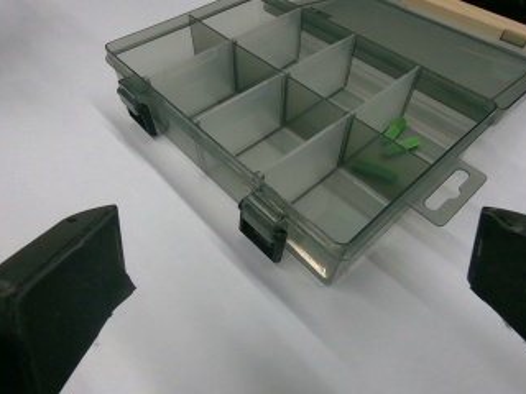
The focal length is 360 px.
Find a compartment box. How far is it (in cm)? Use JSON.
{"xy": [349, 127], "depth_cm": 18.6}
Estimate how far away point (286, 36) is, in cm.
25.9
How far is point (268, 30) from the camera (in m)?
0.243
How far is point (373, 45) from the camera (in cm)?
22.4
